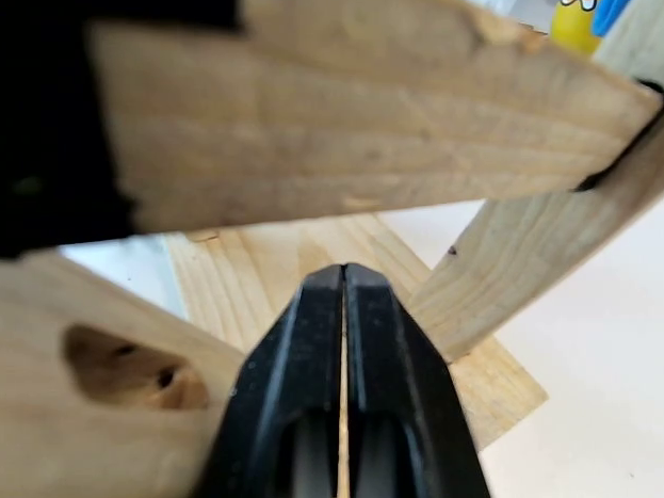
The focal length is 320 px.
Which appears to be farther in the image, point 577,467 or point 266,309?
point 266,309

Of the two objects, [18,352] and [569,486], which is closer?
[18,352]

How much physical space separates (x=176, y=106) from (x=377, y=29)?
2.7cm

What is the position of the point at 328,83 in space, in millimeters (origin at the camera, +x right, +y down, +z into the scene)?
(0, -23, 45)

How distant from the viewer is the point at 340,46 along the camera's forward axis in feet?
0.14

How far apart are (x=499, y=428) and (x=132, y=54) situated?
187 mm

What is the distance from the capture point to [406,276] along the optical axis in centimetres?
21.5

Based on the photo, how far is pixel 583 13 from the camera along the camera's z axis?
0.35 metres

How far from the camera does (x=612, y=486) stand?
0.13 meters

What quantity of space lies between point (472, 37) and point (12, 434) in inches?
3.26

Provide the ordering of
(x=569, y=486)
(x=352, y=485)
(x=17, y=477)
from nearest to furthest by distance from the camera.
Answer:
(x=17, y=477), (x=352, y=485), (x=569, y=486)

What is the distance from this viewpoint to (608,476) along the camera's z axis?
0.14 meters

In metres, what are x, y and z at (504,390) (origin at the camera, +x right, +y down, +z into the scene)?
(0.089, 0.073, 0.163)

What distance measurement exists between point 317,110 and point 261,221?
0.80 inches

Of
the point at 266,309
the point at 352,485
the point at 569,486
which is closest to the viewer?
the point at 352,485

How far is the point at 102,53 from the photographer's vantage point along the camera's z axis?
0.03 metres

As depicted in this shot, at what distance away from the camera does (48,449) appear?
41 millimetres

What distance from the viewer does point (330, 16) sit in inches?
1.56

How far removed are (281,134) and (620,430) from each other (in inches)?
8.19

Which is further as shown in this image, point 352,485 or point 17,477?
point 352,485

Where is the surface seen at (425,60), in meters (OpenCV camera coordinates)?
(0.014, -0.028, 0.049)

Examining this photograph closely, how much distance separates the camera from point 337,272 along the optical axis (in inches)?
3.45
